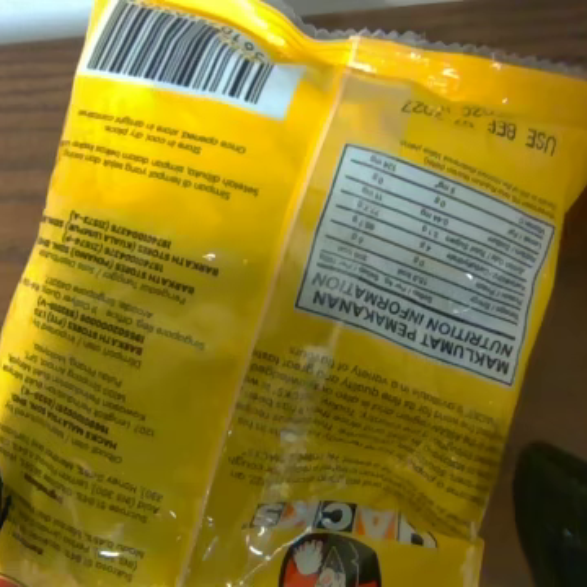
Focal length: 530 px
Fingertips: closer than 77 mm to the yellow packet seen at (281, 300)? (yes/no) Yes.
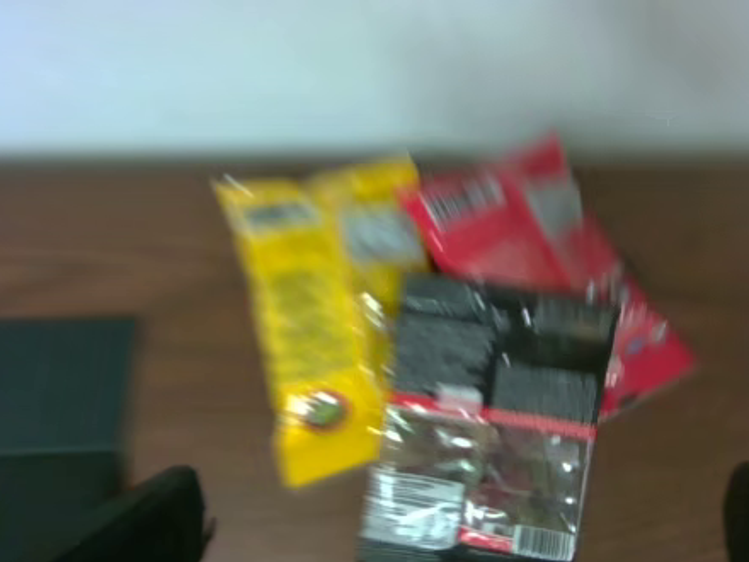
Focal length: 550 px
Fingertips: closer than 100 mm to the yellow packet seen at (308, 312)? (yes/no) No.
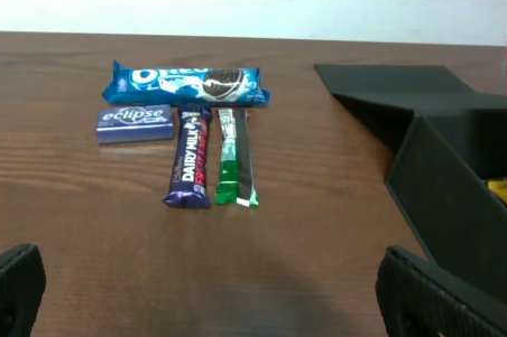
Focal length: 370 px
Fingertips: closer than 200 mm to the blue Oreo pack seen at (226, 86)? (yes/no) No.
